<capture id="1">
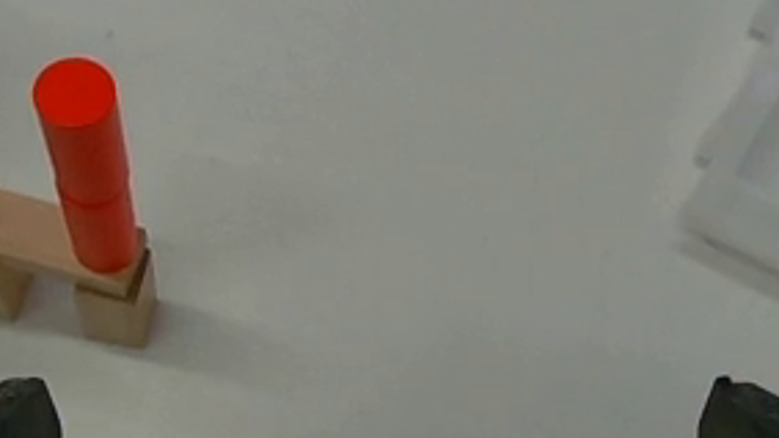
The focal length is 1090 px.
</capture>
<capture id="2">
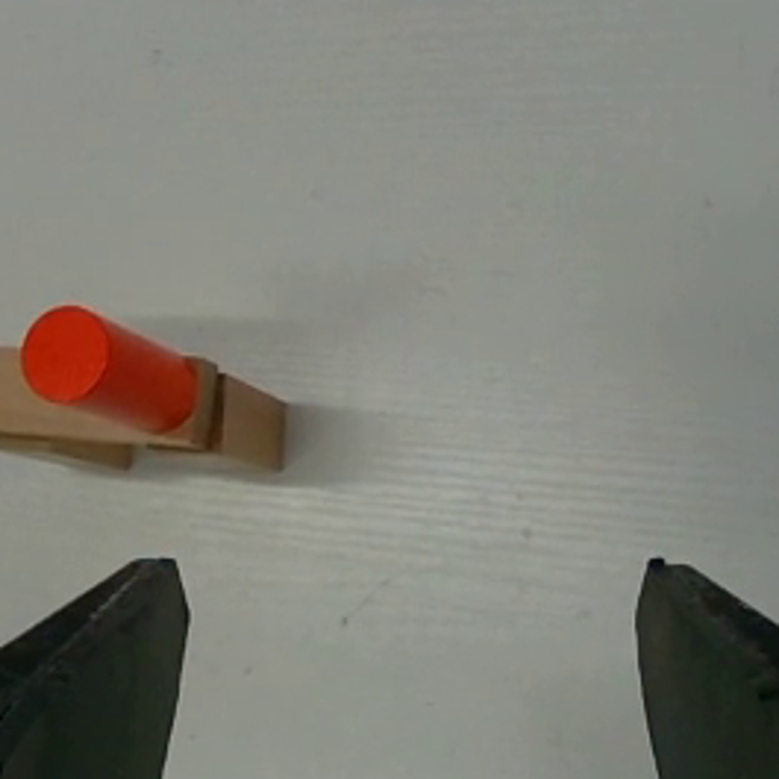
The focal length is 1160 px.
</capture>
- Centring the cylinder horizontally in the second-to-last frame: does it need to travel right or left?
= right
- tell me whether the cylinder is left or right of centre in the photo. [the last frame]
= left
